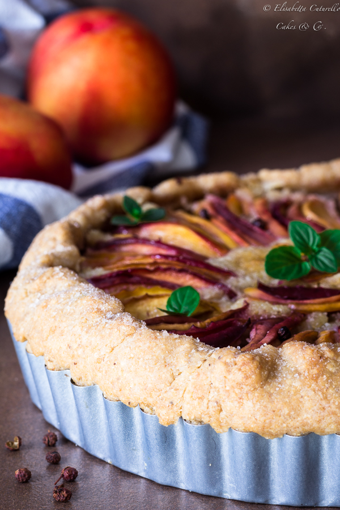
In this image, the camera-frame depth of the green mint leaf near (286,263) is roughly 27.0 cm.
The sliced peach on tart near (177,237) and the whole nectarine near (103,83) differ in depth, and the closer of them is the sliced peach on tart.
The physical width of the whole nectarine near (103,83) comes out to 6.7 cm.
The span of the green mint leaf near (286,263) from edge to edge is 1.5 cm.
